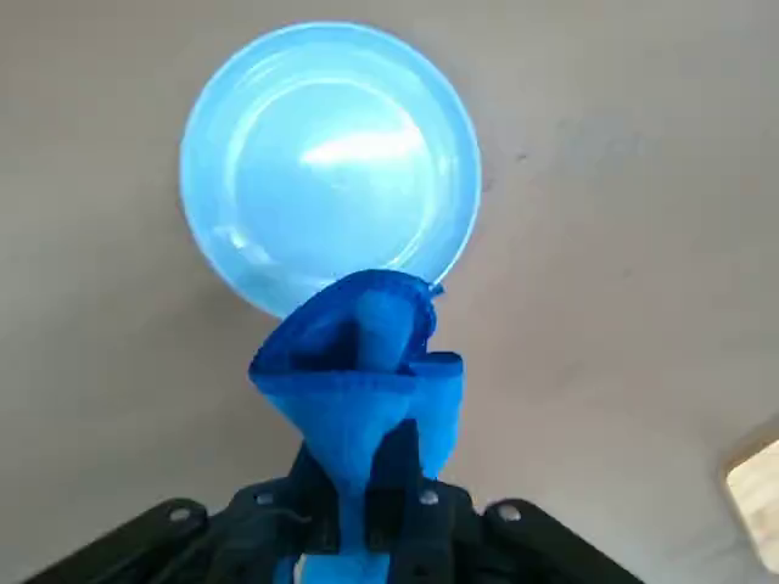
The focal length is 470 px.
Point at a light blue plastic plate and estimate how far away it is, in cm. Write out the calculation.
Pixel: (331, 167)
Edge pixels: (181, 195), (472, 130)
Apparent size = sqrt((472 - 181)^2 + (195 - 130)^2) = 298 px
Physical size: about 19.6 cm
Distance = focal length * physical size / apparent size = 470 * 19.6 / 298 = 30.9 cm
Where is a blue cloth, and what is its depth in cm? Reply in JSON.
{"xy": [371, 388], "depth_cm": 12.9}
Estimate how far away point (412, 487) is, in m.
0.107
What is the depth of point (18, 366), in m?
0.331
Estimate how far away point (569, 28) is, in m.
0.336
